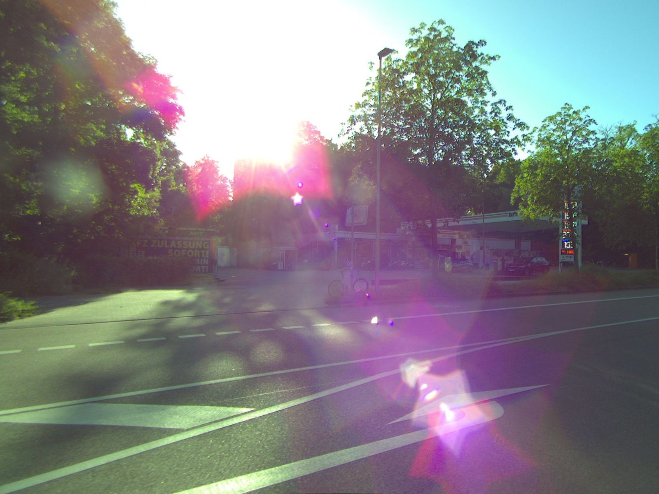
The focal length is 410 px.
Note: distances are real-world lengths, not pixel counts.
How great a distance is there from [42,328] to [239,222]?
4833 centimetres

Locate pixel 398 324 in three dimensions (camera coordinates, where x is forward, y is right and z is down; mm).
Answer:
(8521, 1470, 1580)

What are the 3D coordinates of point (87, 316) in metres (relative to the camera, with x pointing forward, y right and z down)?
(9.89, -5.79, 1.60)

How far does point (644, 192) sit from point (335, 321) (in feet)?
84.5

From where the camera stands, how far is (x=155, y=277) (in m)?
23.2

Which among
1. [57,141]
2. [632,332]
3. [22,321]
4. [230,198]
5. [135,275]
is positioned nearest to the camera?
[632,332]

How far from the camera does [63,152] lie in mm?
20595

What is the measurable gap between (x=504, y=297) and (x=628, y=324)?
6478 millimetres

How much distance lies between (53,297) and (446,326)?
12.1 metres

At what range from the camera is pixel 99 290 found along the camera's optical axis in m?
15.1

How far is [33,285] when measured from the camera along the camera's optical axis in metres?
14.1

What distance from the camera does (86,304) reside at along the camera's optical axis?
11.7 m

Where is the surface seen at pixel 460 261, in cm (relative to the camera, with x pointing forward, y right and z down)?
(4195, 1366, 142)

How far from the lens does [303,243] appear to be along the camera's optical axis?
51645 millimetres

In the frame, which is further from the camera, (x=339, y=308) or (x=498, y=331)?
(x=339, y=308)

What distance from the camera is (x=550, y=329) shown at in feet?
25.9

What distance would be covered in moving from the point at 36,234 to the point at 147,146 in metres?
6.17

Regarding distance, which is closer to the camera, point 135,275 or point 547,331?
point 547,331

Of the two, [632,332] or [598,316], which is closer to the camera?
[632,332]

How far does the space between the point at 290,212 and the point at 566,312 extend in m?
51.8

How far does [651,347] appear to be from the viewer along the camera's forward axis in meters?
6.32

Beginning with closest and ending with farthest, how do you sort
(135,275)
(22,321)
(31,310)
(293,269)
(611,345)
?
(611,345) → (22,321) → (31,310) → (135,275) → (293,269)

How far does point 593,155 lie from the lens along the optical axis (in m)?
20.5
